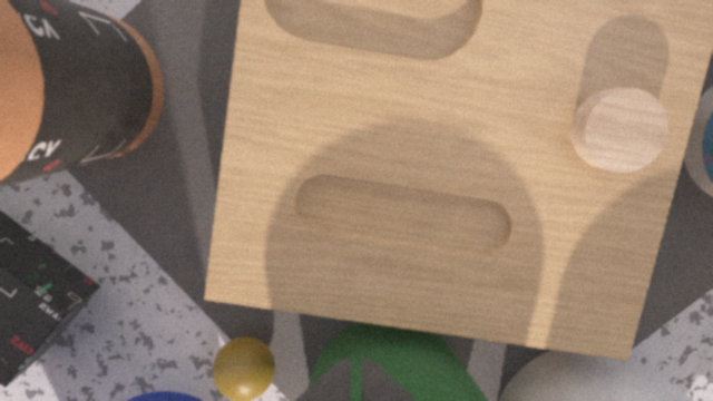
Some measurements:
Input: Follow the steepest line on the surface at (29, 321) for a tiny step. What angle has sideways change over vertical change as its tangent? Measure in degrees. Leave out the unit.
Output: 90
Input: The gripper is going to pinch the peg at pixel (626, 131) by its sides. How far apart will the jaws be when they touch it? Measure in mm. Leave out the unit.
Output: 30
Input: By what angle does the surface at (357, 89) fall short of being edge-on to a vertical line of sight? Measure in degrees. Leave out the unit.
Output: 90
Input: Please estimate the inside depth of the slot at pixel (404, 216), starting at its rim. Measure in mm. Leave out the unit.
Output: 5
